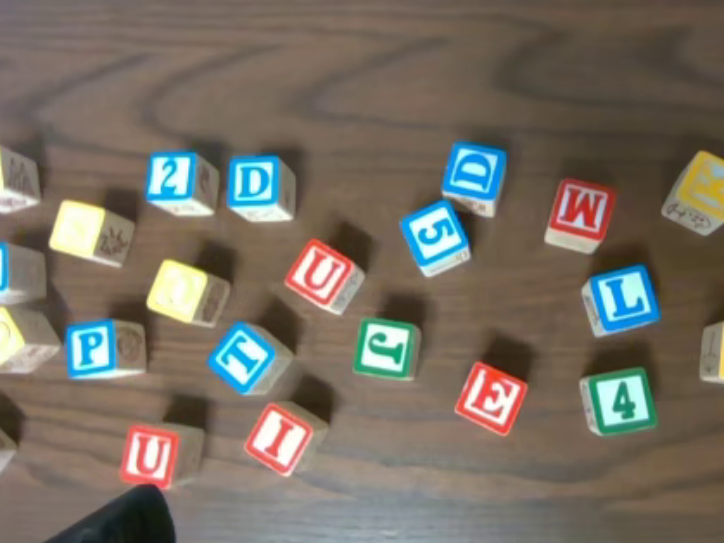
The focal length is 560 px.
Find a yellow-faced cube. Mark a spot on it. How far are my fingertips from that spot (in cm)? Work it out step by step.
Where the fingertips would meet: pixel (433, 514), depth ≈ 9.5 cm
Yellow-faced cube: pixel (92, 232), depth ≈ 33.2 cm
Forward = object depth − fingertip depth = 33.2 − 9.5 = 23.7 cm
Right of the fingertips ≈ -20.4 cm
Down from the fingertips ≈ -8.0 cm
Straight-line distance = √(forward² + right² + down²) = √(23.7² + (-20.4)² + (-8.0)²) = 32.3 cm
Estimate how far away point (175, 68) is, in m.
0.376
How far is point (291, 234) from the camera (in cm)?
35.0
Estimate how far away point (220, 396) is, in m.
0.340
